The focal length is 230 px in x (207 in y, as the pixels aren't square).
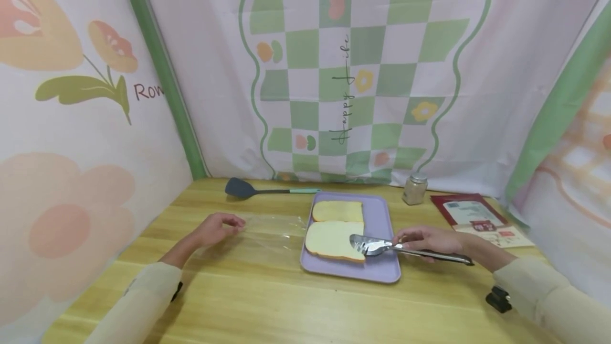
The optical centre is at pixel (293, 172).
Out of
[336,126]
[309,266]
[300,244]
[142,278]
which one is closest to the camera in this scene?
[142,278]

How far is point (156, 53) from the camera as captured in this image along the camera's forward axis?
0.61 m

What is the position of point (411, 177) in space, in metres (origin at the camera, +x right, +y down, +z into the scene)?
(0.335, 0.016, 0.650)

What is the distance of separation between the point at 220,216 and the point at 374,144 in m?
0.50

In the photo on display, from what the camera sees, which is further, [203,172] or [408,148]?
[203,172]

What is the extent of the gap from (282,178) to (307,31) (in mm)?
507

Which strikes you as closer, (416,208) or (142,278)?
(142,278)

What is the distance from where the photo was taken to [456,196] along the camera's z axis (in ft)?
2.29

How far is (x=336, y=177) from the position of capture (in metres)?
0.78

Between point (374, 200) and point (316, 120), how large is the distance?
32.1 centimetres

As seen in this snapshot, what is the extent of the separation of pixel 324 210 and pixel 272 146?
272 mm

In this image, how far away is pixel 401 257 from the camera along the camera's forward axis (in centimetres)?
52.6

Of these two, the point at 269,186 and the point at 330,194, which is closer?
the point at 330,194

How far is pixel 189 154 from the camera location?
0.81 m

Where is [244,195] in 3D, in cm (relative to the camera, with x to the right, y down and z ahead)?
(-16.8, 8.9, 77.5)

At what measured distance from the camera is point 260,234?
1.996ft

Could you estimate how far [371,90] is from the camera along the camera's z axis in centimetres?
60.4

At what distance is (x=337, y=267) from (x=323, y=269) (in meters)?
0.03

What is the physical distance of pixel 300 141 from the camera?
2.235ft

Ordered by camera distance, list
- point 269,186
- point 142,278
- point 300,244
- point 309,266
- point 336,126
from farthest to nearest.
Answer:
point 269,186, point 336,126, point 300,244, point 309,266, point 142,278

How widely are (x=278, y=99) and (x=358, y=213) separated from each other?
0.42 metres

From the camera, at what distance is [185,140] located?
2.552 feet

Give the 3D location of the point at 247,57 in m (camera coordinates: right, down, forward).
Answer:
(-0.119, -0.324, 0.582)
